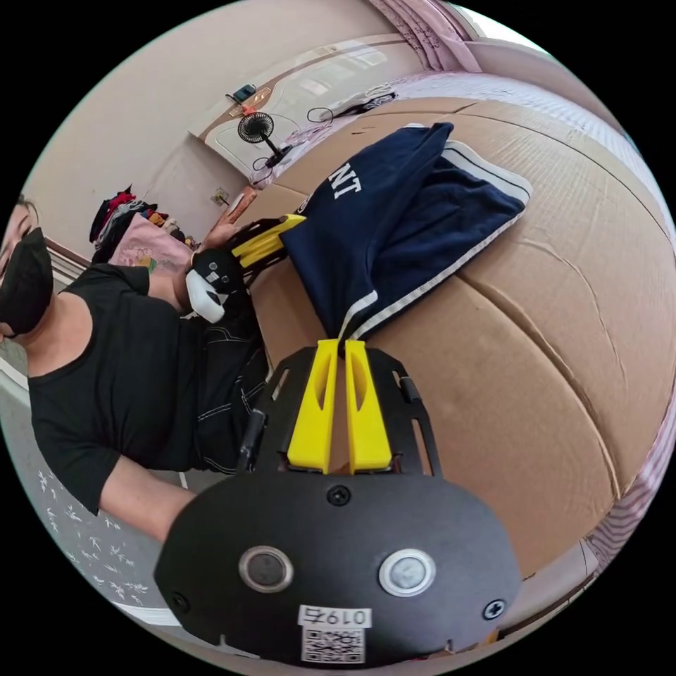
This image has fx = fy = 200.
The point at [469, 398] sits 19 centimetres from the camera.
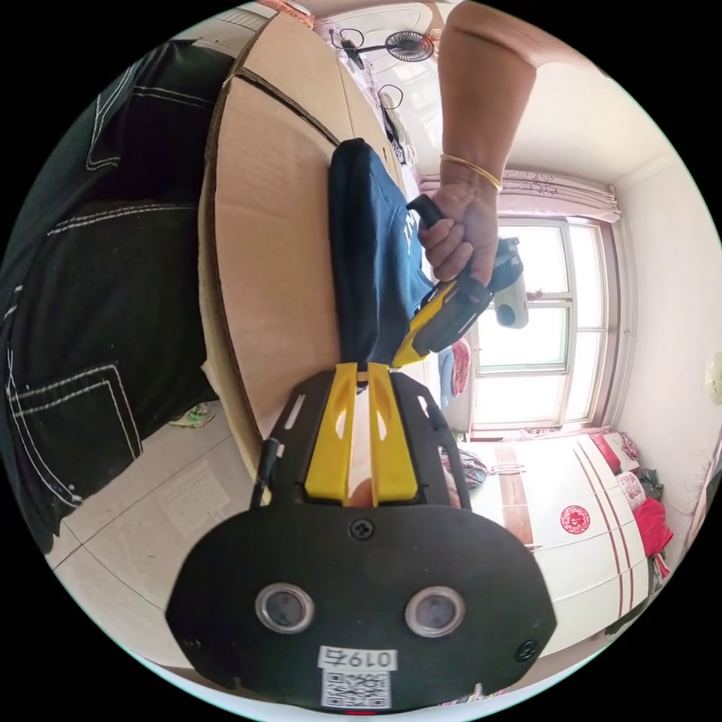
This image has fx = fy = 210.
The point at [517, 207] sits 207 centimetres from the camera.
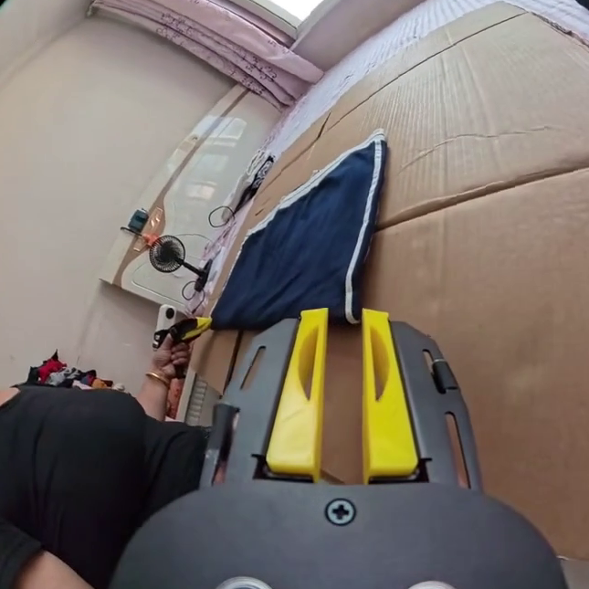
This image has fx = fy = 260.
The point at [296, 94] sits 265 centimetres from the camera.
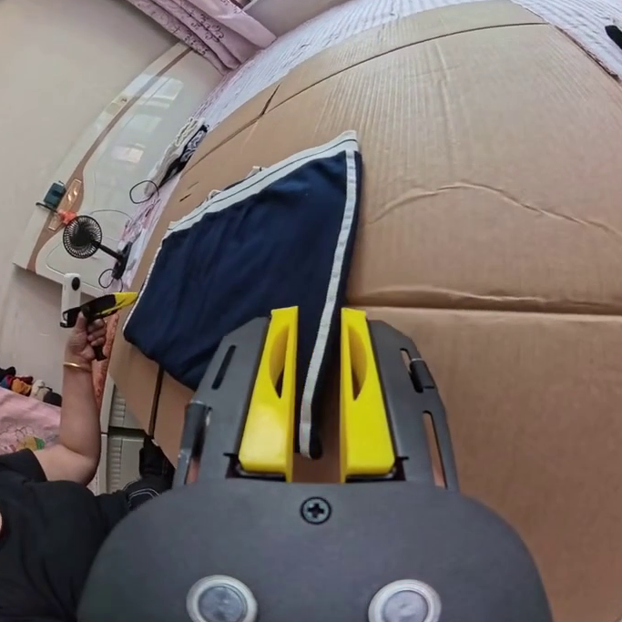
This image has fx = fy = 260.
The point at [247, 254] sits 38 centimetres from the camera.
